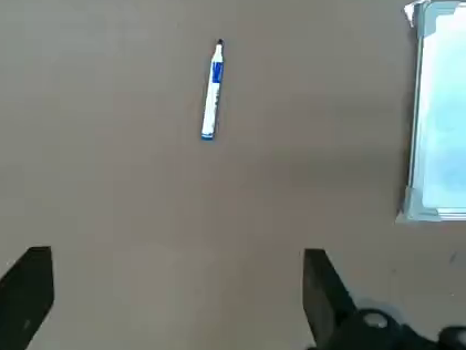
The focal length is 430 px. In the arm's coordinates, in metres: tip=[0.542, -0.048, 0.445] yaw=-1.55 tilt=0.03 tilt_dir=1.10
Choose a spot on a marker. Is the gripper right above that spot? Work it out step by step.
Marker: at (217, 60)
Spot straight below the gripper: (210, 117)
Gap right in the image ≈ 0.009 m
Gap up in the image ≈ 0.077 m
Image right, in the arm's axes = (cos(yaw), sin(yaw)) = (cos(-1.55), sin(-1.55)) = (0.021, -1.000)
Image up, in the arm's axes = (-sin(yaw), cos(yaw)) = (1.000, 0.021)
Move = gap right × image right + gap up × image up = 0.009 × (0.021, -1.000) + 0.077 × (1.000, 0.021) = (0.077, -0.007) m
Goal = tip + move = (0.542, -0.048) + (0.077, -0.007) = (0.619, -0.055) m
Length of the move = √(0.077² + (-0.007)²) = 0.077 m
Lined up (within 0.02 m)? 0.077 ≥ 0.02, so no
